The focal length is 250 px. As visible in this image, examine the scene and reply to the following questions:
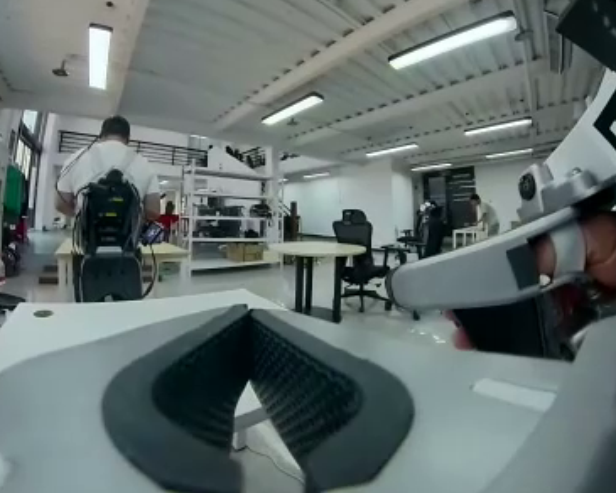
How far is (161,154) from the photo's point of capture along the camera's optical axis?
167.59 inches

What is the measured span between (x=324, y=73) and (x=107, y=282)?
3.076 metres

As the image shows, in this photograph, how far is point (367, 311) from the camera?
294.1 cm

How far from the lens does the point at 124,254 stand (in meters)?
1.000

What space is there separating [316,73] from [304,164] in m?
2.751

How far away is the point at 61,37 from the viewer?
1168 mm

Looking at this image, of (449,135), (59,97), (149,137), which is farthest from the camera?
(449,135)

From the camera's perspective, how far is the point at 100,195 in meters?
0.867

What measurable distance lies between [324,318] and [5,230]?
14.703 ft

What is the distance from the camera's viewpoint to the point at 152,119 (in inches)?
128.55

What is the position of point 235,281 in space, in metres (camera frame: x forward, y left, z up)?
(3.771, 1.059, -0.544)

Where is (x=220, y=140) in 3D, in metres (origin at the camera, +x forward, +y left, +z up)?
(4.390, 1.643, 2.009)

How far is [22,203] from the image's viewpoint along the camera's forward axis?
2.421 metres

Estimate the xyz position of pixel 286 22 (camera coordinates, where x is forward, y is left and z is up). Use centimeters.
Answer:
(172.2, 8.6, 195.1)

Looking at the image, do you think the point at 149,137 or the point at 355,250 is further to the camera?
the point at 149,137

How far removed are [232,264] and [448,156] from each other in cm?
505.6

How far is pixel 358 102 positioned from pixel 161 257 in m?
3.512

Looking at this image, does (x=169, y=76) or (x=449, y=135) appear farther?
(x=449, y=135)

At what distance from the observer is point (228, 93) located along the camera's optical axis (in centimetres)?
302.3

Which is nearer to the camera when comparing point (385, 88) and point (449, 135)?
point (385, 88)

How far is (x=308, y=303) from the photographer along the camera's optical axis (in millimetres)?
2815

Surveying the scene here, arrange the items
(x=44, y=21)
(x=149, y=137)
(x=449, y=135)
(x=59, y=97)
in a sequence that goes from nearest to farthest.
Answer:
1. (x=44, y=21)
2. (x=59, y=97)
3. (x=149, y=137)
4. (x=449, y=135)

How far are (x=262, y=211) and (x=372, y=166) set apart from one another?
259.3cm
